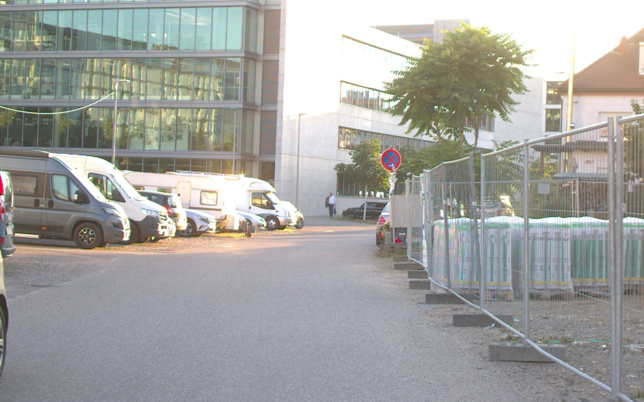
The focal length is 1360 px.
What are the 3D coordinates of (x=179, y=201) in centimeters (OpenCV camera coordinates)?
(-505, 2, 4821)

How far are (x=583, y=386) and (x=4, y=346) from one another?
4463 mm

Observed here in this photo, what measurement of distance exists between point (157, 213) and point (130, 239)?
3742mm

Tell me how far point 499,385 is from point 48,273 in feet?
48.5

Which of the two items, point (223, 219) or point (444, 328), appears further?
point (223, 219)

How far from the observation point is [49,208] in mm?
36552

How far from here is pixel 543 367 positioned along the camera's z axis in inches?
479

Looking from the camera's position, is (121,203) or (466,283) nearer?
(466,283)

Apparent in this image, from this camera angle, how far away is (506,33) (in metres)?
38.3

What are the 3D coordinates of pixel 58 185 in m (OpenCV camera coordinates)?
(-7.07, -0.40, 36.56)

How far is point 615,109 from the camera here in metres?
55.2

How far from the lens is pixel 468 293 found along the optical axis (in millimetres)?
18342

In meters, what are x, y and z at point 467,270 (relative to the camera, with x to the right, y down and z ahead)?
(1.97, 0.94, 18.43)

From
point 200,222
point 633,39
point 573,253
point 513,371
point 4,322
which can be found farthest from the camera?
point 633,39

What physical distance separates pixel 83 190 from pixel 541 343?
79.6ft

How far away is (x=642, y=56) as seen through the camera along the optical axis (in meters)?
56.8

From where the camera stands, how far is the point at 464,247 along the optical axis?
18612mm

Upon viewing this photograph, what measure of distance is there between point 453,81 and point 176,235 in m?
11.2

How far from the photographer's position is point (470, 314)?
17.4 meters

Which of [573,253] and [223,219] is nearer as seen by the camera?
[573,253]

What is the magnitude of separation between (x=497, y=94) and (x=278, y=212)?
33.6 metres

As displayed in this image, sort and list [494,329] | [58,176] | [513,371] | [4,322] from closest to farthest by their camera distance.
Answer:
[4,322]
[513,371]
[494,329]
[58,176]

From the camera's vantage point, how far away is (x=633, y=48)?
184 ft
